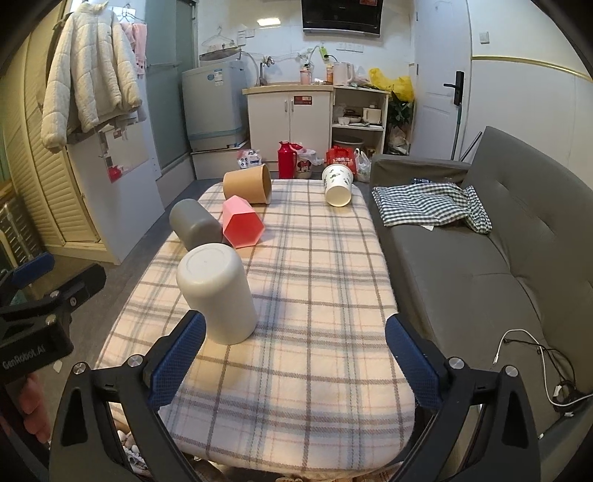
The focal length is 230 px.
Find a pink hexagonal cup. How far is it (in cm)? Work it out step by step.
Pixel: (241, 223)
Edges: (223, 234), (255, 212)
Size in pixels = sqrt((255 - 223)**2 + (234 - 212)**2) = 39 px
Actual size ~ 6.3 cm
Depth = focal length * actual size / size in pixels = 230 * 6.3 / 39 = 37.2 cm
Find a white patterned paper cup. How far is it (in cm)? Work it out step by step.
Pixel: (337, 184)
Edges: (323, 185), (352, 185)
Size in pixels = 352 - 323 = 29 px
Actual size ~ 6.1 cm
Depth = focal length * actual size / size in pixels = 230 * 6.1 / 29 = 48.4 cm
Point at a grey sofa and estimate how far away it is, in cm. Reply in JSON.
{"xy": [482, 260], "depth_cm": 61.8}
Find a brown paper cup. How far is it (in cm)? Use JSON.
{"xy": [247, 184], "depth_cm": 43.8}
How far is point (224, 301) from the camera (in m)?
0.199
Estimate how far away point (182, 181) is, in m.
1.788
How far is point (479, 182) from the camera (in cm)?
79.3
